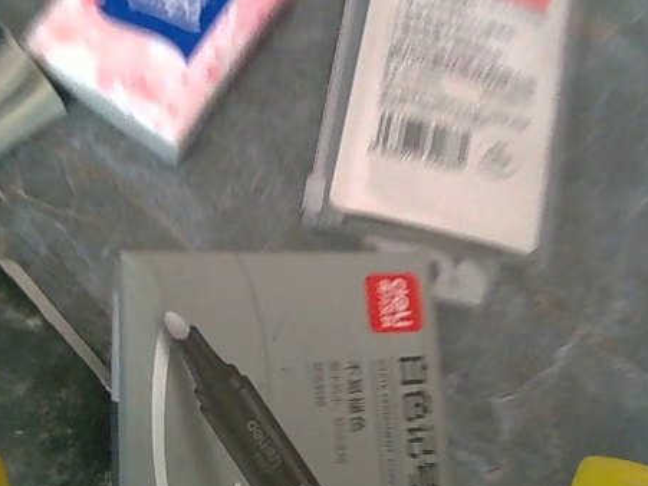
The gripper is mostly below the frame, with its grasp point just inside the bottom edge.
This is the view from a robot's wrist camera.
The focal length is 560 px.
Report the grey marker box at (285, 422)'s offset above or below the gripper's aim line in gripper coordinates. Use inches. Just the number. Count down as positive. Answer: 0.9
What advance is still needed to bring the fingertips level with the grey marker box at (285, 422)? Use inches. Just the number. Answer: 1.7
